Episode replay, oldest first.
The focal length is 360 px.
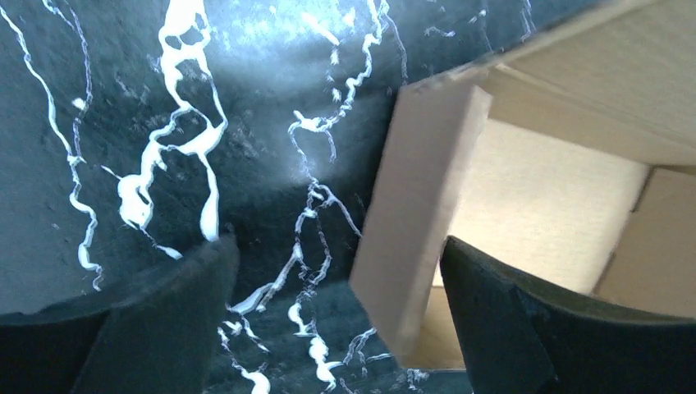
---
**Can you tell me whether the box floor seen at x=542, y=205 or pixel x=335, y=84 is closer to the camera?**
Pixel x=335, y=84

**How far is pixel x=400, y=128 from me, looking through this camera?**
14.2 cm

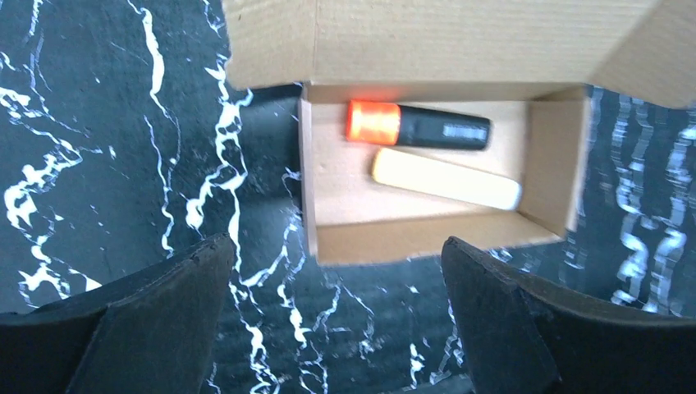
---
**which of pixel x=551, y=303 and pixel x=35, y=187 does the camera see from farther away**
Pixel x=35, y=187

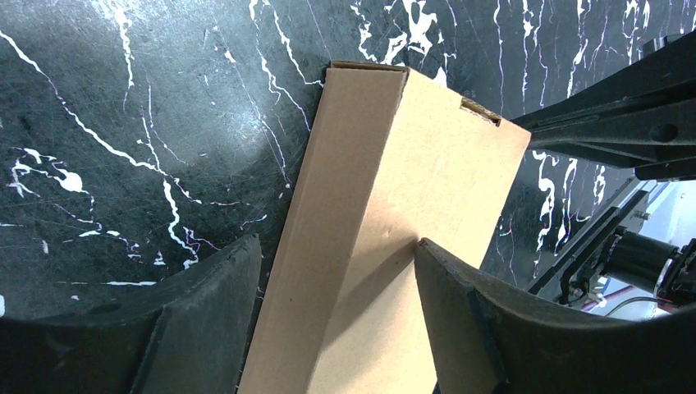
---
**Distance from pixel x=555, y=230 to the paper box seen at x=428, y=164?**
28.6 cm

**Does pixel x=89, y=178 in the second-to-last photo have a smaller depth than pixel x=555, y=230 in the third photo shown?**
Yes

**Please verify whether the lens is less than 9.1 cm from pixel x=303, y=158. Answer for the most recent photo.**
No

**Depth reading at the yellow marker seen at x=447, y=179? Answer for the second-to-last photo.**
25.5 cm

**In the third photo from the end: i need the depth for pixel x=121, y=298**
8.0 cm

